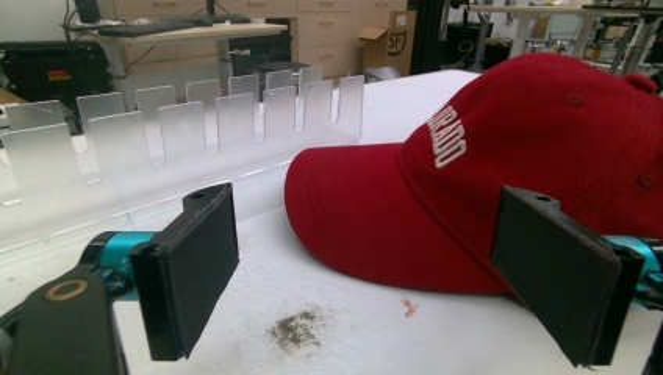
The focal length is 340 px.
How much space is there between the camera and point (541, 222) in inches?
3.13

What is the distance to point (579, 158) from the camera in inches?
6.11

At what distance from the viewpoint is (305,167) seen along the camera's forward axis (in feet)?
0.713

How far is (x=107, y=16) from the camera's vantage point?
204.3 centimetres

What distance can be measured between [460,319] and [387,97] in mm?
394

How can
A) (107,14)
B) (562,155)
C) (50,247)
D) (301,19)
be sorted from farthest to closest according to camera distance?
(301,19), (107,14), (50,247), (562,155)

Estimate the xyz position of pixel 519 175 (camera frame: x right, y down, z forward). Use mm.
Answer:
(91, -6, 163)

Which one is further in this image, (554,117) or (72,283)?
(554,117)

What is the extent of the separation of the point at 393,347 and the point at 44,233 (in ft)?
0.697

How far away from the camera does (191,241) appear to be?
0.074 metres

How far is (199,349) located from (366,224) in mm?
99

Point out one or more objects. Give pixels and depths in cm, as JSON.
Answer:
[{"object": "brim", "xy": [344, 211], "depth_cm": 19.1}]

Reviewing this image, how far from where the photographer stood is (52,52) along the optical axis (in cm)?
205.8

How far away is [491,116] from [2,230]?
27.5cm

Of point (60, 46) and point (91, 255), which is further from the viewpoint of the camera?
point (60, 46)

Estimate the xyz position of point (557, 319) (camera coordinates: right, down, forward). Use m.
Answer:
(0.050, 0.029, 0.075)

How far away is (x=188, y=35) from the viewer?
1325 mm

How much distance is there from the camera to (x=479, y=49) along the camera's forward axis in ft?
10.729
